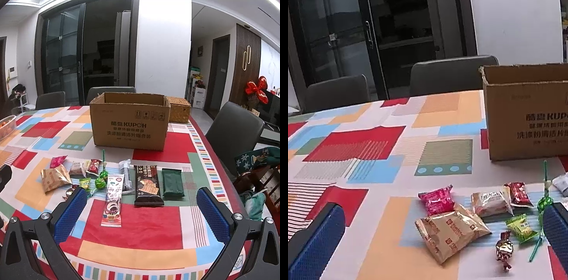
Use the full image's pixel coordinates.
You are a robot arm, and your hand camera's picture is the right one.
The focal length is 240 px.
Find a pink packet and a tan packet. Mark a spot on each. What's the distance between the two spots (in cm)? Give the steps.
Pink packet: at (436, 198), depth: about 33.8 cm
Tan packet: at (450, 230), depth: about 27.9 cm
Gap in the image plane: about 3.1 cm
Depth gap = 33.8 - 27.9 = 5.9 cm
Total distance = sqrt(gap in the image plane^2 + depth gap^2) = sqrt(3.1^2 + 5.9^2) = 6.7 cm
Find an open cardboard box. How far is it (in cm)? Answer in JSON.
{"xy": [546, 113], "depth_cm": 38.0}
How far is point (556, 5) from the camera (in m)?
1.265
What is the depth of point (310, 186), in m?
0.447
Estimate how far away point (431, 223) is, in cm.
29.1
